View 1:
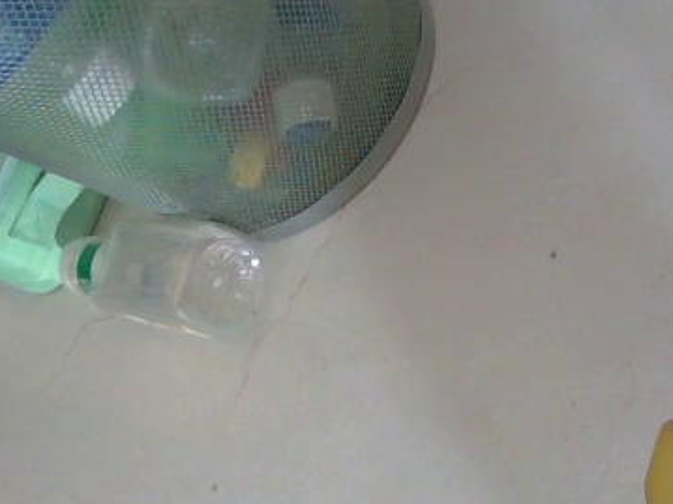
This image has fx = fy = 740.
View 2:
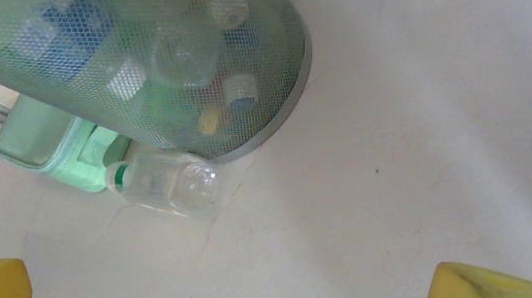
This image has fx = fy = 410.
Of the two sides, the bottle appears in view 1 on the left.
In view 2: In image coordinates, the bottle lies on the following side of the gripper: left.
